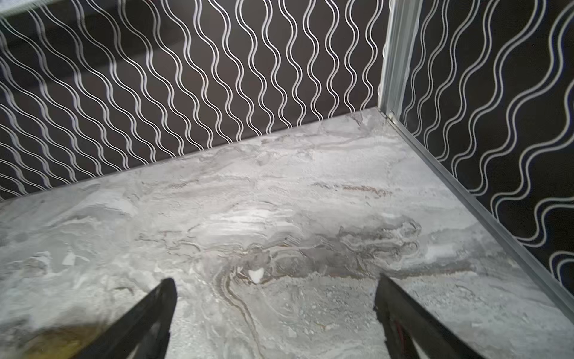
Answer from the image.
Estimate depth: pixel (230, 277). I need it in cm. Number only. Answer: 27.3
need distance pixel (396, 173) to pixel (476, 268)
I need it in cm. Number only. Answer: 14.6
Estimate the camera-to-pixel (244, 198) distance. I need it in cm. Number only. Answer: 36.4
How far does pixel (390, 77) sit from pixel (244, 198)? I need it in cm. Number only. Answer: 40.6
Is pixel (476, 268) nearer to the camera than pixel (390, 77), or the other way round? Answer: pixel (476, 268)
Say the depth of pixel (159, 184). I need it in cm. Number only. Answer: 44.8
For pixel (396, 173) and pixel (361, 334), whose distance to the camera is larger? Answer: pixel (396, 173)
